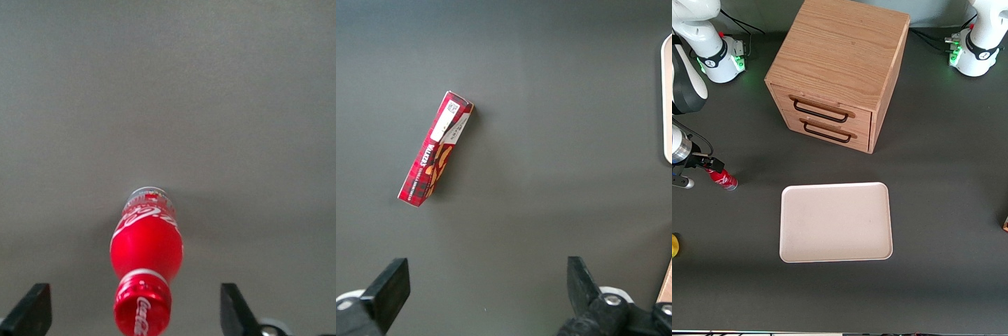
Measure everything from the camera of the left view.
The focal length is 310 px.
Query: How far is the bottle at (146,253) laterally from where the fingertips are? Roughly is fine.
Result: 7 millimeters to the right
Query: How much more must the gripper move forward for its fingers to be level with the bottle at (146,253)? Roughly is fine.
Result: ~27 millimeters
Query: wrist camera: gripper needs up or down to point at the bottle at (146,253)?
Result: Up
